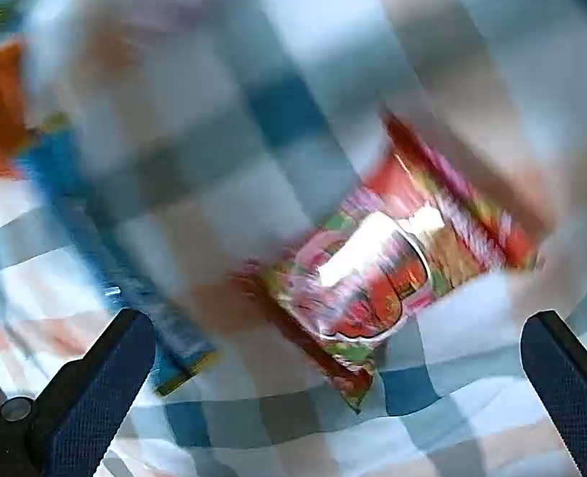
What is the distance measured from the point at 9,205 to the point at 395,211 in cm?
26.7

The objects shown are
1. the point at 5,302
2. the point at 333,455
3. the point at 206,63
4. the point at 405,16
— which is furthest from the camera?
the point at 5,302

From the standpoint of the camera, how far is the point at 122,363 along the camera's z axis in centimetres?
9.4

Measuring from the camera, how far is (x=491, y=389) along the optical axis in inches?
7.69

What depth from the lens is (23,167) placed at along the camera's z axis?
0.231 metres

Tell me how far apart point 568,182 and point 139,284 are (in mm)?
220

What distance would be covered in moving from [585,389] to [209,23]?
0.629ft

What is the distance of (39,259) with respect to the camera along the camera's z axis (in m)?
0.277

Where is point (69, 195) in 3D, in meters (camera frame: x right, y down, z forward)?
(-0.132, -0.021, 0.238)

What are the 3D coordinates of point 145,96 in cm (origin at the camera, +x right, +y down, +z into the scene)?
(-7.5, -6.8, 20.5)

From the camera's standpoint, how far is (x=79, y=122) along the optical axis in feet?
0.740

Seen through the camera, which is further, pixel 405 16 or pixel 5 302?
pixel 5 302

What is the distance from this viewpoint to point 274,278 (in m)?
0.210

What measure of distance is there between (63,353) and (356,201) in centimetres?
25.4

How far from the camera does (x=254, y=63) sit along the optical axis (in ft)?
0.590

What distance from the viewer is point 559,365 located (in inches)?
3.22

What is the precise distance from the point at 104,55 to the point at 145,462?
0.286m

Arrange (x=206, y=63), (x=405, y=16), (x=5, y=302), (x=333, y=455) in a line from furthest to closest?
(x=5, y=302)
(x=333, y=455)
(x=206, y=63)
(x=405, y=16)

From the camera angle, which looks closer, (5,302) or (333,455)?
(333,455)

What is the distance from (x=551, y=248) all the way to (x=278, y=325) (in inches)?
5.22

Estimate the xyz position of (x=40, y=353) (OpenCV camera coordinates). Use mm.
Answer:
(-206, 98, 314)

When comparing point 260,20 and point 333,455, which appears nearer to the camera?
point 260,20

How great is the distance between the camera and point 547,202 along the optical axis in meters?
0.160
